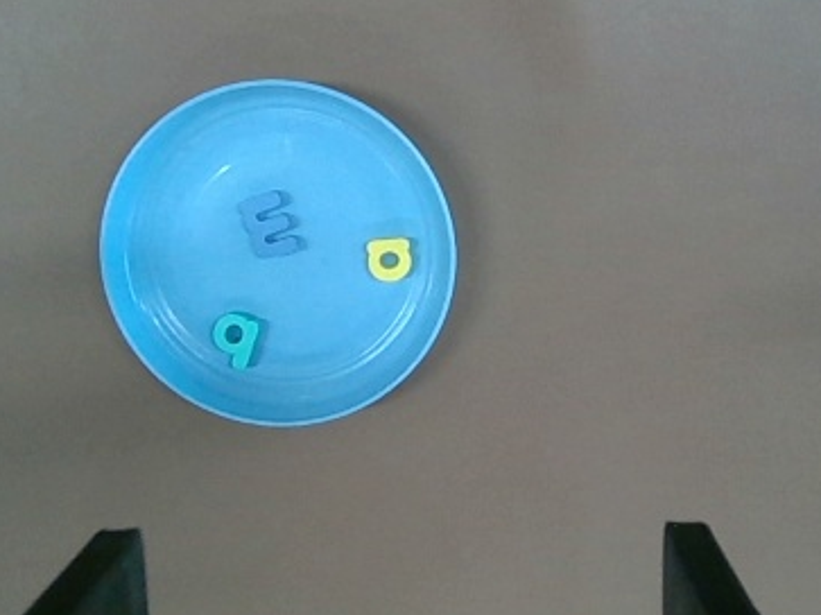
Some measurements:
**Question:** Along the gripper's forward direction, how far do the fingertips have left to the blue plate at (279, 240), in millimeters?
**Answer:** Still 346 millimeters.

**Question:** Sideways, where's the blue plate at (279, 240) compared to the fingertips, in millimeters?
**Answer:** 97 millimeters left, approximately.

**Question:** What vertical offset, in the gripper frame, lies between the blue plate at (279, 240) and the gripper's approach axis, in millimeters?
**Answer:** Moving 15 millimeters up aligns it.

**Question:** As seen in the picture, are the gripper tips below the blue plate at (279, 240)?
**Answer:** Yes.

